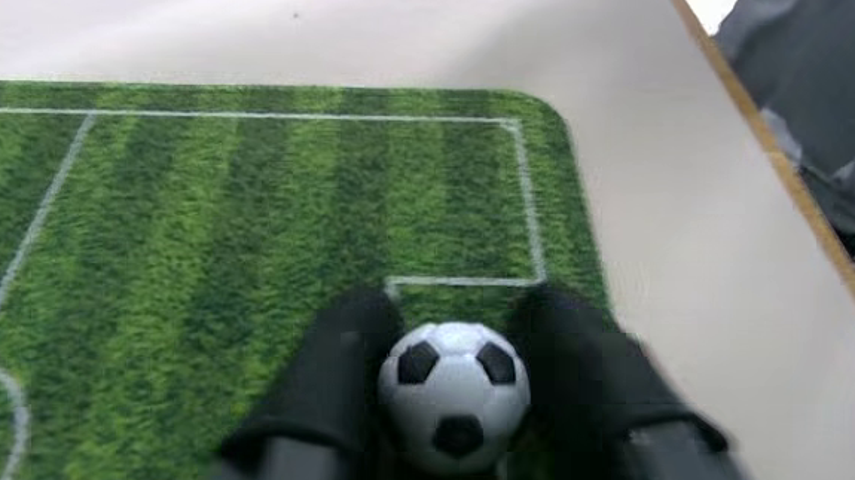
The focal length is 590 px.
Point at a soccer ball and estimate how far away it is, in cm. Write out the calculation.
Location: (452, 381)
Endpoints: (448, 322), (460, 472)
Size in pixels = √((460 − 448)² + (472 − 322)²) = 150 px
Actual size ≈ 2.1 cm
Depth = focal length × actual size / size in pixels = 590 × 2.1 / 150 = 8.3 cm
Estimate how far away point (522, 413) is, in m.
0.082
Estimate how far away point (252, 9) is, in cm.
18.8
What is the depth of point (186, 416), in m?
0.096
